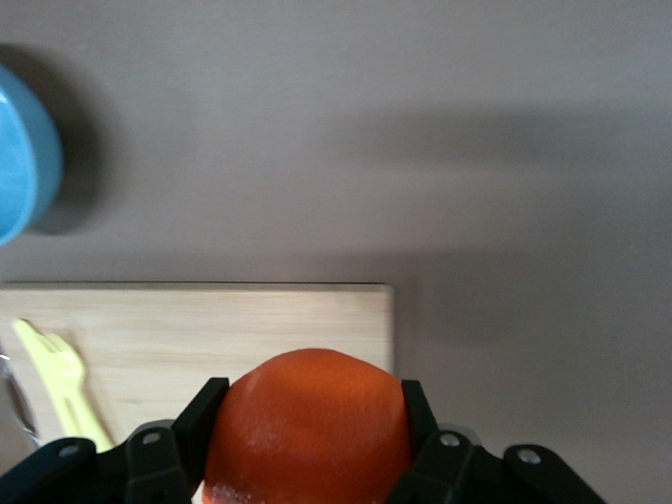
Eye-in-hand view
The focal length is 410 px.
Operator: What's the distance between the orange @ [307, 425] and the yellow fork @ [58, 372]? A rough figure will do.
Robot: 33 cm
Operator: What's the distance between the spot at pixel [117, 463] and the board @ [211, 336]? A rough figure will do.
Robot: 22 cm
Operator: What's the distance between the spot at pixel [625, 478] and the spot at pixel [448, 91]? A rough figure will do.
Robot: 36 cm
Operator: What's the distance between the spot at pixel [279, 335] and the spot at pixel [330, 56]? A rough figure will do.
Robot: 20 cm
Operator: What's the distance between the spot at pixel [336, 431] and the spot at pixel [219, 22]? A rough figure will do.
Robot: 26 cm
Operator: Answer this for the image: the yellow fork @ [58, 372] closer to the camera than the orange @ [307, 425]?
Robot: no
